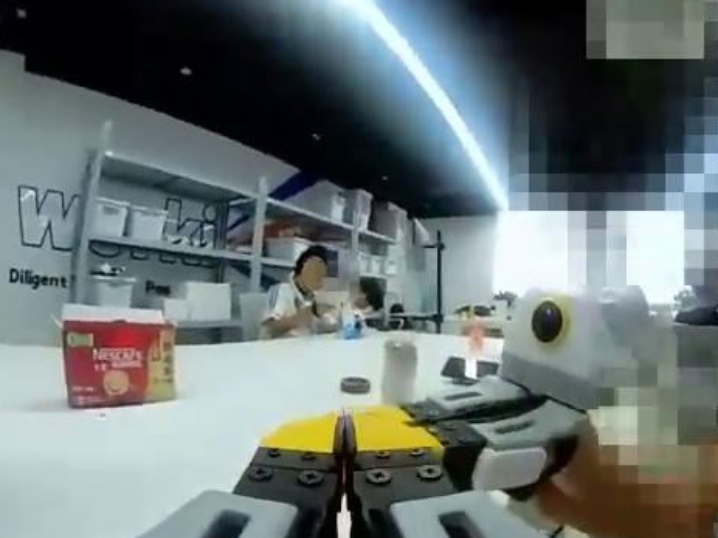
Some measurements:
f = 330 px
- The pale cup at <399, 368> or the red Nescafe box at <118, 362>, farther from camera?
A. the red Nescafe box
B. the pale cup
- B. the pale cup
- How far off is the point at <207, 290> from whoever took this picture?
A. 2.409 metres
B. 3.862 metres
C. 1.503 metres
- A. 2.409 metres
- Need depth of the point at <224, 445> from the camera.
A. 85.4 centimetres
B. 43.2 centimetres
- B. 43.2 centimetres
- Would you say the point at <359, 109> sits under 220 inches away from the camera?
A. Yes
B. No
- A. Yes
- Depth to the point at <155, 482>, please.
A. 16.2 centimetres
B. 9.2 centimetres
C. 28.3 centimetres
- C. 28.3 centimetres
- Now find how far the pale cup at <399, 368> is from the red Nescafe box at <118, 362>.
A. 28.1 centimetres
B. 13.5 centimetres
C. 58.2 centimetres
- C. 58.2 centimetres
